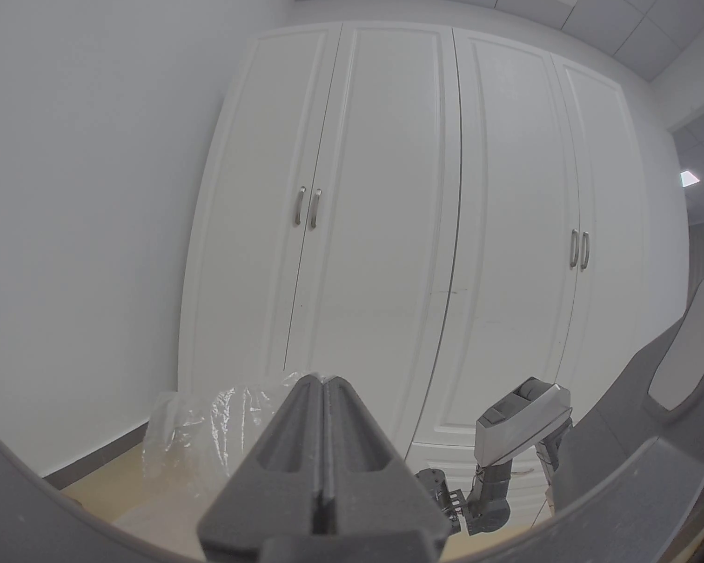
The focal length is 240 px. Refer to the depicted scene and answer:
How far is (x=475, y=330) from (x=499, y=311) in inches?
3.15

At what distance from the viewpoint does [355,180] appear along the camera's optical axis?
2.011 ft

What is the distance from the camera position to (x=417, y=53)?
563mm

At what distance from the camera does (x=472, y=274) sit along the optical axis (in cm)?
59.4

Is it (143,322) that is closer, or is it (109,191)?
(109,191)

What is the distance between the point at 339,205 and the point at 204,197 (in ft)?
1.477

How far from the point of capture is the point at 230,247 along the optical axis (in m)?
0.654

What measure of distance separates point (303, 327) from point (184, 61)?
109.1 centimetres

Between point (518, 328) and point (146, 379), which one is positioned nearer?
point (518, 328)

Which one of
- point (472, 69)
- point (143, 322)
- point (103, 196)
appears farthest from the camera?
point (143, 322)

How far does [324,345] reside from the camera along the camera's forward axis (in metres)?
0.641

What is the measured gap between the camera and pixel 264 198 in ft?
2.095

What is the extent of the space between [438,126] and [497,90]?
25.7 cm

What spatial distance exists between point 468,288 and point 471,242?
0.382ft

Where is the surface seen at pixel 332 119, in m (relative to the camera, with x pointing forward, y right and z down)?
(0.608, -0.047, -0.474)

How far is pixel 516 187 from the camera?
56.4 centimetres

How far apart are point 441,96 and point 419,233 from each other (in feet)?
1.404

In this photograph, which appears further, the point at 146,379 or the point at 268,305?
the point at 146,379

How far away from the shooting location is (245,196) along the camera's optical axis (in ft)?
2.112

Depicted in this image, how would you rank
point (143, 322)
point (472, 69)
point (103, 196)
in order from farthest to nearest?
point (143, 322), point (472, 69), point (103, 196)

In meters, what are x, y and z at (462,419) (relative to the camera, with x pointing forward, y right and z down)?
(0.613, 0.317, 0.391)

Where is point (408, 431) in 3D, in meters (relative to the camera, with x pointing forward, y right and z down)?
(0.629, 0.166, 0.425)

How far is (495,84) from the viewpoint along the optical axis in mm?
542
